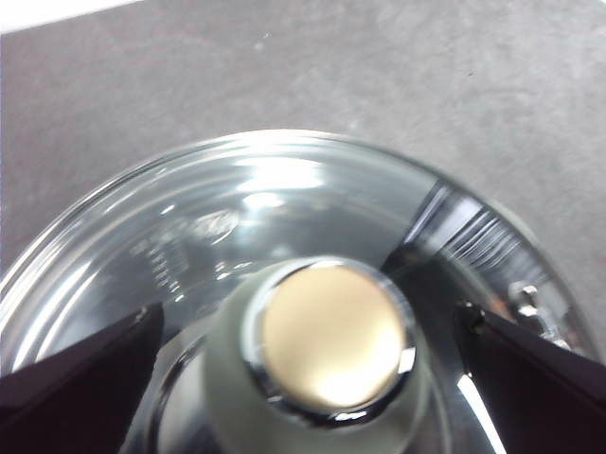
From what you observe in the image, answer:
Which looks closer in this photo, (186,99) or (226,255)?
(226,255)

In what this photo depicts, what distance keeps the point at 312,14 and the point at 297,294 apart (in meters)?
0.514

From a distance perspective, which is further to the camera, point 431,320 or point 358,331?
point 431,320

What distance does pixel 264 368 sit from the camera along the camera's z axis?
0.368ft

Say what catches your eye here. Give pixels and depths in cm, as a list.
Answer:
- knob (327,342): 11.6 cm

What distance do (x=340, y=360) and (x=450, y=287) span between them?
124 millimetres

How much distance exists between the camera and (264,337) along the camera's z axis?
115 mm

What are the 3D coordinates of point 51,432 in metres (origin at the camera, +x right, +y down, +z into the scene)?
(-0.049, 0.039, 0.082)

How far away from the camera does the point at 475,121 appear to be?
0.484 metres

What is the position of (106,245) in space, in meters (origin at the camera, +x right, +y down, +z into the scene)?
(-0.095, 0.008, 0.202)

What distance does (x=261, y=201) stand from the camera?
0.229m

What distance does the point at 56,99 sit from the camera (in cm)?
40.6

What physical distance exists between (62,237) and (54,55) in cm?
33.9

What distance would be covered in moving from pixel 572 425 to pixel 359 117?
15.98 inches

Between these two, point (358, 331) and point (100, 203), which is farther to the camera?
point (100, 203)

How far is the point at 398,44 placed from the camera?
0.542m

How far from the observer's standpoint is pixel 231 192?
22.6 cm

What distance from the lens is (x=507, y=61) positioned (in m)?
0.558
